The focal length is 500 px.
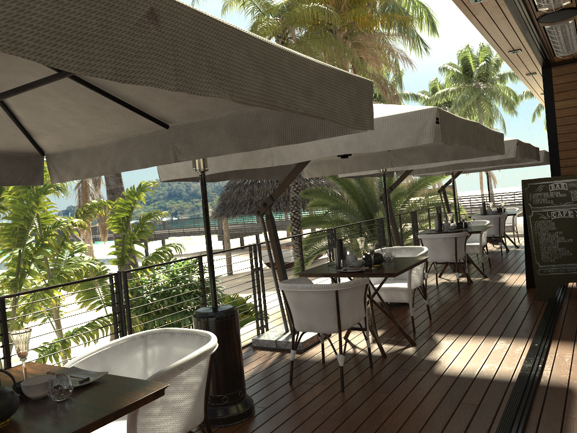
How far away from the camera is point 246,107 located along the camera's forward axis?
2.46 meters

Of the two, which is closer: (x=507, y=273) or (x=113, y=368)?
(x=113, y=368)

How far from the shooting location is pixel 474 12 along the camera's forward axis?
4.61 metres

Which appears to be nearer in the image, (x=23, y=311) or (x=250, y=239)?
(x=23, y=311)

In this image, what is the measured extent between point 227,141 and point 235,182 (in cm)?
2225

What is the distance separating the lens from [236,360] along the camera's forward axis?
3302 millimetres

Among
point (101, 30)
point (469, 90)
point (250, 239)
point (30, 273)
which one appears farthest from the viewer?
point (250, 239)

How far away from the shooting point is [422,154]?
17.8ft

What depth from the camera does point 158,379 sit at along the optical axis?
202cm

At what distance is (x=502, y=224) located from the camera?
31.1ft

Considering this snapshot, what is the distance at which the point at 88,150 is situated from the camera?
10.3 feet

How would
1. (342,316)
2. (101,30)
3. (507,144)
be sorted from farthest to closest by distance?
(507,144)
(342,316)
(101,30)

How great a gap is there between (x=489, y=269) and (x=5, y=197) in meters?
9.11

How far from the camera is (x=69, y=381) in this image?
72.4 inches

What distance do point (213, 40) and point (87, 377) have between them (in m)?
1.51

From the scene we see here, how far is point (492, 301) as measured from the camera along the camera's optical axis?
5.89 meters

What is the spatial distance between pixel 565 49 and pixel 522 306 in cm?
317

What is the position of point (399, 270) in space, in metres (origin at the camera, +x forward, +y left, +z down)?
(4.10, -0.91, 0.52)

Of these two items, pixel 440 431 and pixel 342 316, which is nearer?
pixel 440 431

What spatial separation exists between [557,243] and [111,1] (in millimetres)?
5942

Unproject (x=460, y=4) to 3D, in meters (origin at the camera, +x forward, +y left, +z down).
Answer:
(4.38, -1.51, -1.78)

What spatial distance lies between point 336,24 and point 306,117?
16.8m

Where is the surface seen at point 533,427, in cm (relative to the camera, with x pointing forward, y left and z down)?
(282, -138, 124)
